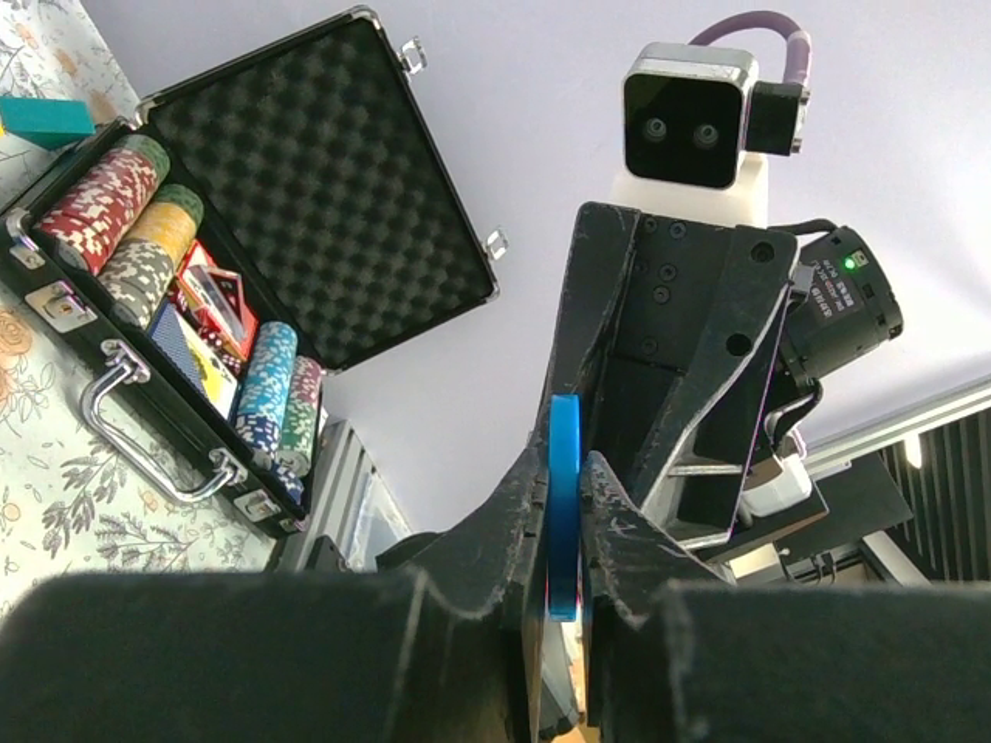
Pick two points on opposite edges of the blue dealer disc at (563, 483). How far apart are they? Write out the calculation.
Actual span ≈ 4.5 cm
Edges: (562, 620), (565, 395)
Span in pixels = √((565 − 562)² + (620 − 395)²) = 225 px
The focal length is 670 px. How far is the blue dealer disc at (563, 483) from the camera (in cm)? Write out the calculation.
Depth = focal length × actual span ÷ span in pixels = 670 × 4.5 ÷ 225 = 13.4 cm
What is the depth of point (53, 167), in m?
0.433
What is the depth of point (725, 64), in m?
0.216
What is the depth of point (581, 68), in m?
0.699
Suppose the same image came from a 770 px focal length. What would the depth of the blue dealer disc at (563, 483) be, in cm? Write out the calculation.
Depth = focal length × actual span ÷ span in pixels = 770 × 4.5 ÷ 225 = 15.4 cm
